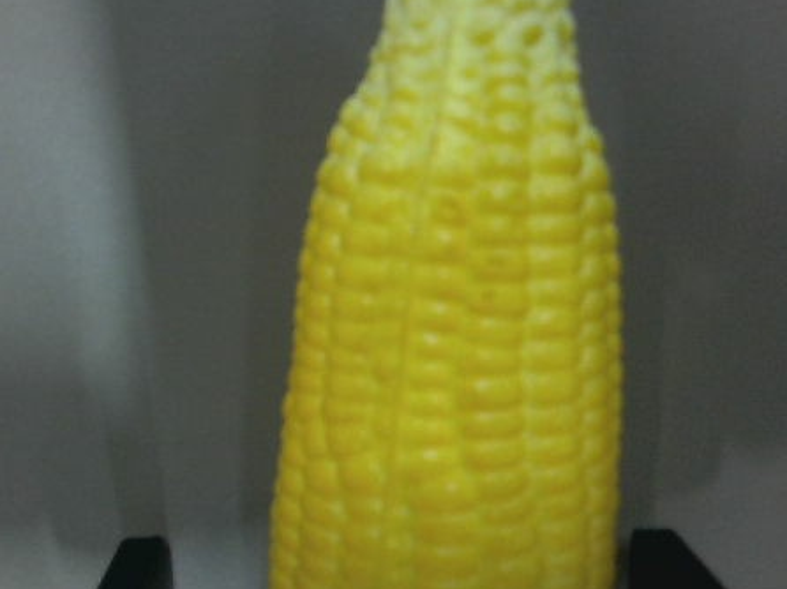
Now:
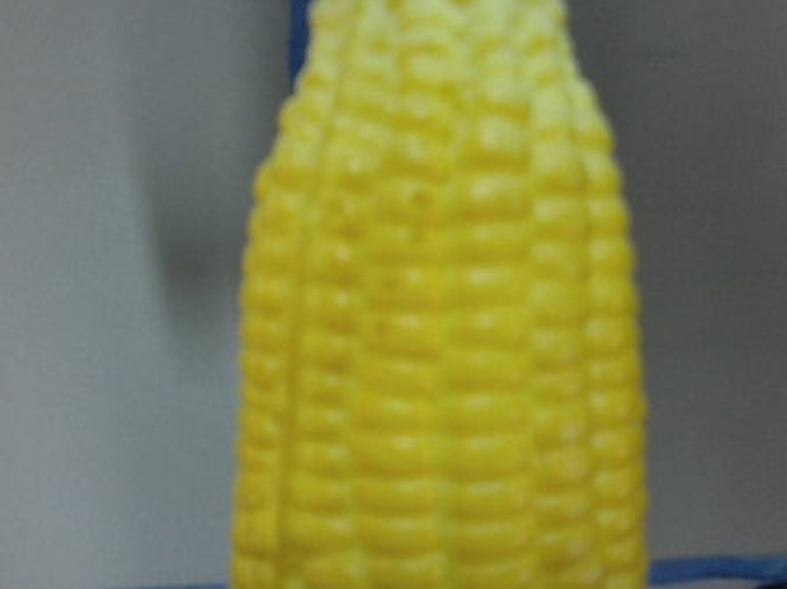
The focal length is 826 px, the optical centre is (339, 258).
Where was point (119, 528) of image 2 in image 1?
out of view
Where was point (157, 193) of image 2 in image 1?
[159, 148]
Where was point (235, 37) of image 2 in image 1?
out of view
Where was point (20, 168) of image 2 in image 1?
out of view
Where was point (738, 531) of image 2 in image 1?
out of view
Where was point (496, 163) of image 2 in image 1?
moved
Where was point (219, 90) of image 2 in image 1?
out of view
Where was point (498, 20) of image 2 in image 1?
moved
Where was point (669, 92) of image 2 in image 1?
out of view
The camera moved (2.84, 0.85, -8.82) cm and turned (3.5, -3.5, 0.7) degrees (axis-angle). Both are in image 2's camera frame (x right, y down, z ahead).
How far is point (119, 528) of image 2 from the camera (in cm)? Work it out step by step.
In image 1: out of view, so can't triangulate
Estimated depth ≈ 25.1 cm
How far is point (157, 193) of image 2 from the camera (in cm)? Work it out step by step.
In image 1: (159, 148)
Lens distortion: small
With the camera's turn undone = (159, 148) rotated by (-3.5, 3.5, -0.7) degrees = (211, 202)
Disparity in x = 211 - 157 = 54 px
Pixels from centre = 211 - 339 = -128 px
Depth = (focal length * move right - pixels from centre * move ahead) / disparity = (826 * 2.84 - (-128) * (-8.82)) / 54 = (2345.84 - 1128.96) / 54 = 1216.88 / 54 = 22.5 cm
